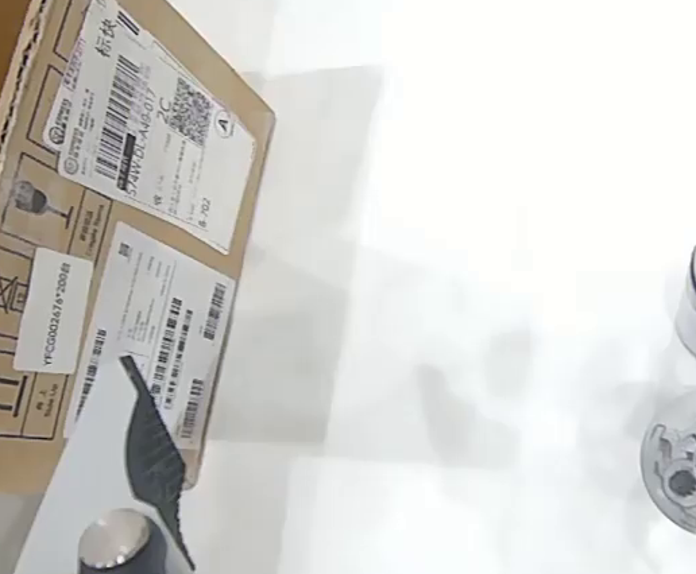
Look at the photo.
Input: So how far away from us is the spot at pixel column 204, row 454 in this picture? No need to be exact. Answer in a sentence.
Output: Relative to the camera, the spot at pixel column 204, row 454 sits at a depth of 15 in.
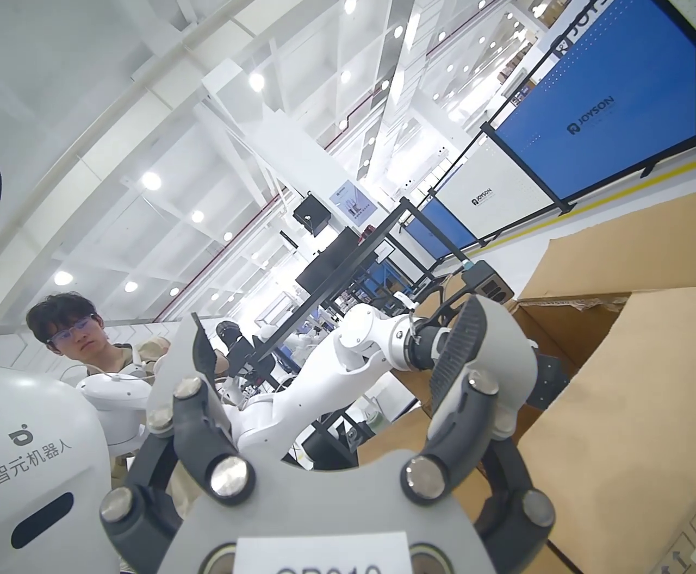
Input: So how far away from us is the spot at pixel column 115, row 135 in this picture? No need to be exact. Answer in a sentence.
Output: Relative to the camera, the spot at pixel column 115, row 135 sits at a depth of 111 in.
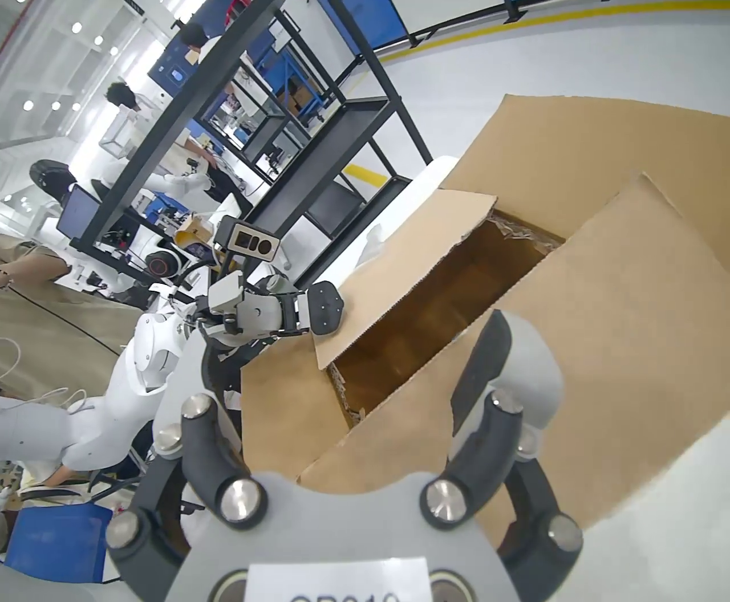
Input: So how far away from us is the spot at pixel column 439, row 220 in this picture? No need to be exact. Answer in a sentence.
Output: Relative to the camera, the spot at pixel column 439, row 220 sits at a depth of 11 in.
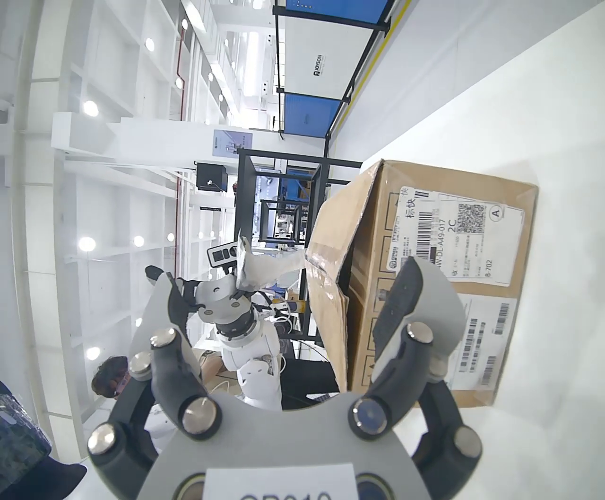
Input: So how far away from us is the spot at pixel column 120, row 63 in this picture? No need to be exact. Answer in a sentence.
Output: Relative to the camera, the spot at pixel column 120, row 63 sits at a depth of 128 in.
